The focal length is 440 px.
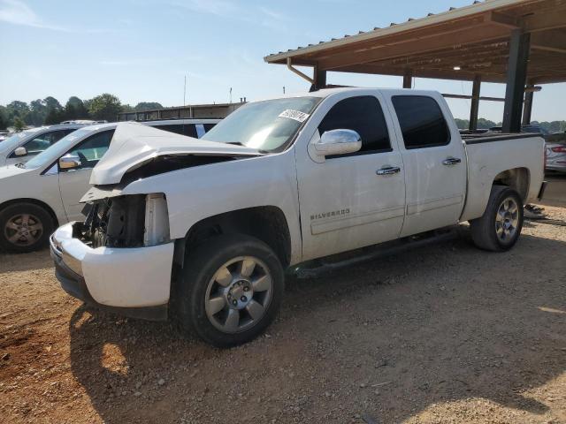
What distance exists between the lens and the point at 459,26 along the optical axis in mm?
9539

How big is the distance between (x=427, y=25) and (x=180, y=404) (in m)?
9.07

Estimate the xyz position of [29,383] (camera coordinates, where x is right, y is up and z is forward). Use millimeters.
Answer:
(-1691, -1148, 2955)

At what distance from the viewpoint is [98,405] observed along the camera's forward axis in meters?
2.73

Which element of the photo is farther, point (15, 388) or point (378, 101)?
point (378, 101)

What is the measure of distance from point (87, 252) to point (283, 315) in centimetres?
172

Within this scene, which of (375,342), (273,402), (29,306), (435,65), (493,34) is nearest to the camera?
(273,402)

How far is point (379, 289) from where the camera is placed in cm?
447

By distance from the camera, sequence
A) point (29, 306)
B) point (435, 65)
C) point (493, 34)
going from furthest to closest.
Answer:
point (435, 65) → point (493, 34) → point (29, 306)

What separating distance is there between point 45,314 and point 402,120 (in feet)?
12.6

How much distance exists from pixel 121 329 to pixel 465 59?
47.0 feet

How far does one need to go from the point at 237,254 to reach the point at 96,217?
1.42 meters

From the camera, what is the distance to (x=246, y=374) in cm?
302

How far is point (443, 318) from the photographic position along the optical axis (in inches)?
149

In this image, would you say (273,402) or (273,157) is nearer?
(273,402)

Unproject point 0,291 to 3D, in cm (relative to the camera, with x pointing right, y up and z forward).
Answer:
(-296, -83, 464)

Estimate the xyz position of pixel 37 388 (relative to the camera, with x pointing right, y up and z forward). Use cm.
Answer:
(-161, -116, 291)

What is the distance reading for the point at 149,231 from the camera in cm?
299

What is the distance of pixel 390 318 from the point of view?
12.5 feet

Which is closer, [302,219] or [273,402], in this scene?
[273,402]

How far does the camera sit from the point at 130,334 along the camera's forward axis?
363cm

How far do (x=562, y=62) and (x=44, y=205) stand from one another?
1602 cm

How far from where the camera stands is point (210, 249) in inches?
125
